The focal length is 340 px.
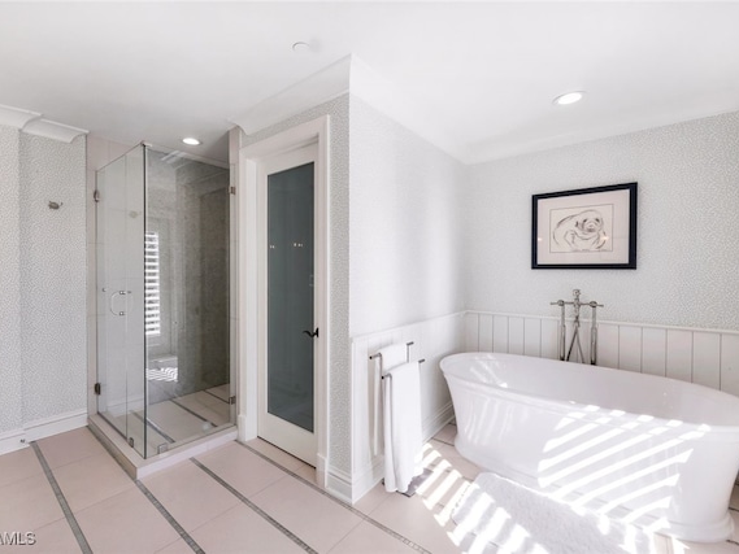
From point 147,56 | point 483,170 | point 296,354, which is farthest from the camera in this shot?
point 483,170

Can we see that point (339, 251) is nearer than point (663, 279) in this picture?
Yes

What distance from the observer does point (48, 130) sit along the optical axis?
8.60 ft

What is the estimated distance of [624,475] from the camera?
1.84 m

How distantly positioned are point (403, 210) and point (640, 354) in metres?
2.09

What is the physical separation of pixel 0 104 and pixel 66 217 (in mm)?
862

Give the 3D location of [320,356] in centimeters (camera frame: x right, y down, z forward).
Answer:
(-31, 50, 213)

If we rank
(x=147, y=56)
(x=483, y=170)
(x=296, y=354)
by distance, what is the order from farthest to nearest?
1. (x=483, y=170)
2. (x=296, y=354)
3. (x=147, y=56)

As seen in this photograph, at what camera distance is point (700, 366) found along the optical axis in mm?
2370

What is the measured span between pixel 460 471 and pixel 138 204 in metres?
3.02

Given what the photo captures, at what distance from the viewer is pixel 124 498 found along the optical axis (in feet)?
6.29

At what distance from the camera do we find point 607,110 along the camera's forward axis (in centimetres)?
246

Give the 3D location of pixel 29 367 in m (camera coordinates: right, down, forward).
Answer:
(-2.68, 0.72, 2.58)

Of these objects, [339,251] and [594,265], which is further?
[594,265]

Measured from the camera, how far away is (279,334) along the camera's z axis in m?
2.54

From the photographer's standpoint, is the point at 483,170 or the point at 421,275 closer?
the point at 421,275

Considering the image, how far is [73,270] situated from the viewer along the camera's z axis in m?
2.80

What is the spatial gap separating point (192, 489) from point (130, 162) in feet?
7.75

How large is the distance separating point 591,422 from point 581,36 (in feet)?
6.55

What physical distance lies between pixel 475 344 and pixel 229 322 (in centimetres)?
231

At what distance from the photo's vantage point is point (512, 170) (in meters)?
3.15

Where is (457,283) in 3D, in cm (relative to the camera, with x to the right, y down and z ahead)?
(84, 6, 322)

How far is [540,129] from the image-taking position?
278 cm
